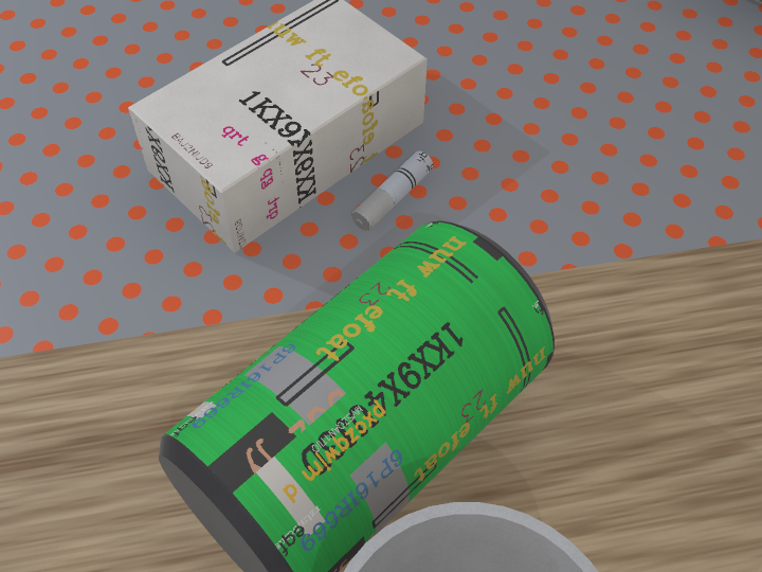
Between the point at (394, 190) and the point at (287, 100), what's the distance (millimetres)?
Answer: 57 millimeters
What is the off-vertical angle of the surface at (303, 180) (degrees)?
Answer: 0 deg
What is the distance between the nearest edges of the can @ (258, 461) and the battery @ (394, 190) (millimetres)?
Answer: 40 millimeters
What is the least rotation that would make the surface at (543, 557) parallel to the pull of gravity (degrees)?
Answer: 7 deg
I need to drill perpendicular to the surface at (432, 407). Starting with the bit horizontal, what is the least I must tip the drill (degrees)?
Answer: 44 deg
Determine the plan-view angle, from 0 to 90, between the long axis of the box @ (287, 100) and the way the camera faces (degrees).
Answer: 46 deg
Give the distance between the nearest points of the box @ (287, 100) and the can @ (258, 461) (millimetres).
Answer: 64 millimeters
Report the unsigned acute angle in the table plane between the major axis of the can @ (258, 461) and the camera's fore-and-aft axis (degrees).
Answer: 44 deg
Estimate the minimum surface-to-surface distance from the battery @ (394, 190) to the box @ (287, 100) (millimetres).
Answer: 15 millimeters
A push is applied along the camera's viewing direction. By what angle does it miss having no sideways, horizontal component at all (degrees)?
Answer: 35 deg
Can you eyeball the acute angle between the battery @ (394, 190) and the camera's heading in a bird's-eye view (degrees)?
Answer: 38 deg
